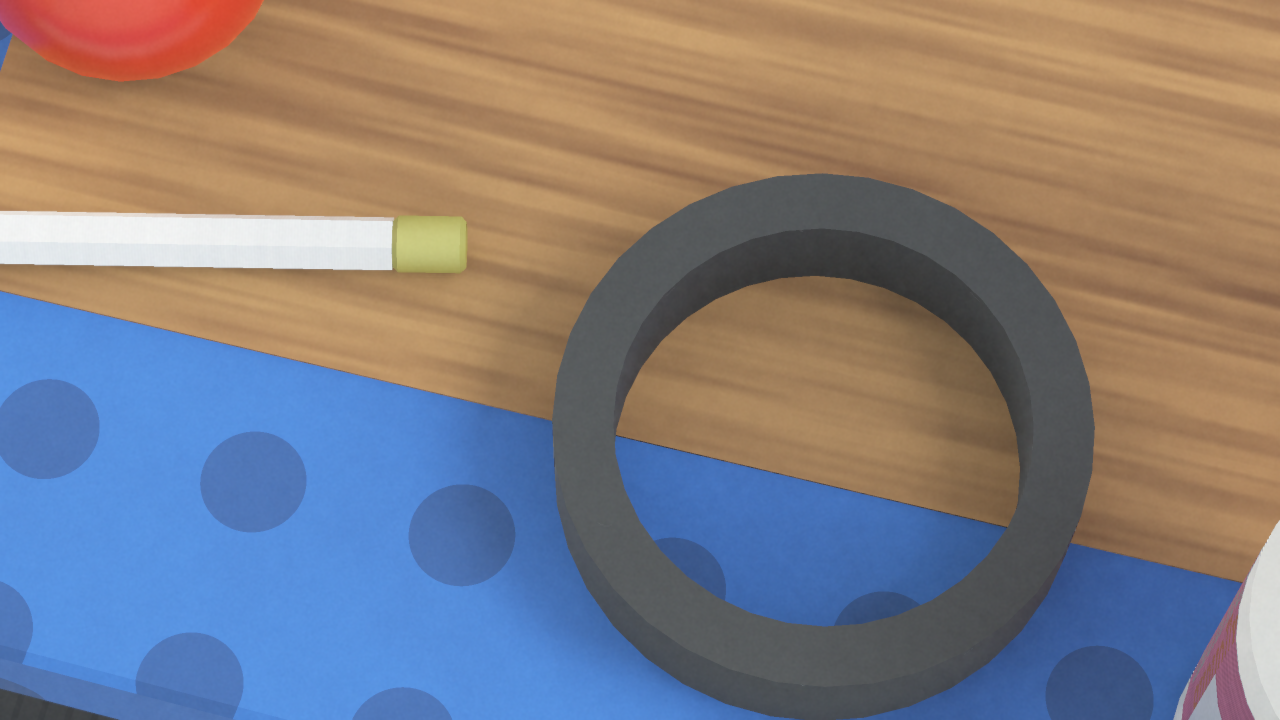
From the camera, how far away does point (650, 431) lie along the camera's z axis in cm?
69.4

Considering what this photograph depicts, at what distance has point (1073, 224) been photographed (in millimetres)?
709

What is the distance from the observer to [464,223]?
69.8cm

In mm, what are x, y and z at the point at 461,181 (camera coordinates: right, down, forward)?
(-34, -34, 711)

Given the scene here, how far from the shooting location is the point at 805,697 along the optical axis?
26.00 inches

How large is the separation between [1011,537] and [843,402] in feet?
0.164

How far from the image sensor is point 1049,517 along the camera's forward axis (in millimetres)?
663

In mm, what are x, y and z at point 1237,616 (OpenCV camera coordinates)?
(97, 42, 603)

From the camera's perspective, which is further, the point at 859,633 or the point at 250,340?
the point at 250,340

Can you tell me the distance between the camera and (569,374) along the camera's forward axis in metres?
0.672

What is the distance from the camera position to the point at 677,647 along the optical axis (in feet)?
2.157

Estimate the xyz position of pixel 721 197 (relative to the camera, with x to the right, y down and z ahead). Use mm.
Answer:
(15, -30, 684)

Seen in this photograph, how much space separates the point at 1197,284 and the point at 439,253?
14.4 cm

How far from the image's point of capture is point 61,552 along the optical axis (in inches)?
26.99

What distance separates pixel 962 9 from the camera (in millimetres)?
724

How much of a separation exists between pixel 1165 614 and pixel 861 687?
0.214ft

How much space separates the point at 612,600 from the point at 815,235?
0.257 feet

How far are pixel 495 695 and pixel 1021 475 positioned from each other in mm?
105
